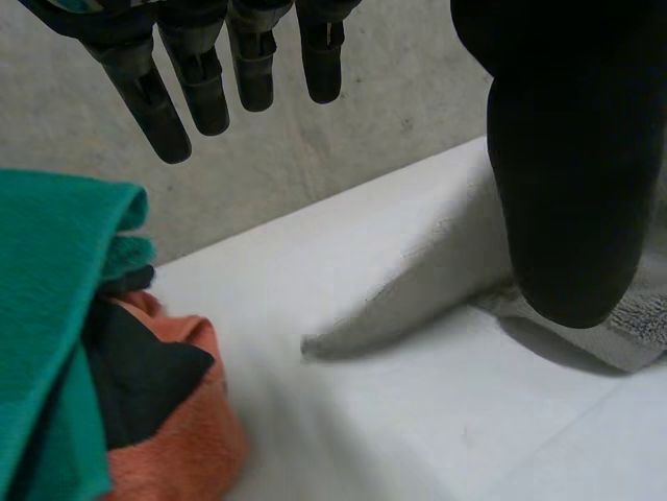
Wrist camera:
How far does the camera sit from the point at (92,362)?
(A) 23.9 centimeters (B) 11.0 centimeters (C) 5.1 centimeters (D) 2.3 centimeters
(A)
How far from the point at (83,194) is the point at (92,362)?
(A) 5.7 centimeters (B) 1.5 centimeters (C) 11.0 centimeters (D) 2.9 centimeters
(C)
Please give distance of the point at (434,152) from the point at (192,251).
(A) 12.3 centimeters (B) 19.3 centimeters (C) 30.3 centimeters (D) 47.5 centimeters
(D)
How far off is the point at (50,486) from whoever took this picture?
(A) 41.6 centimeters (B) 19.1 centimeters
(B)
Please tell me the depth of the point at (83,194) as seen from the camera.
(A) 26.9 centimeters (B) 13.1 centimeters (C) 6.3 centimeters
(A)
how far is the point at (50,486) from the point at (24,167) in real life
(A) 25.3 centimeters (B) 47.2 centimeters (C) 13.6 centimeters (D) 88.0 centimeters
(B)
How far does the point at (24,167) lie from the point of view of this shot?
(A) 95.5 centimeters (B) 27.9 centimeters (C) 51.6 centimeters (D) 15.1 centimeters
(C)
i need the depth for the point at (125,385)
(A) 7.7 centimeters (B) 13.4 centimeters (C) 23.3 centimeters
(C)
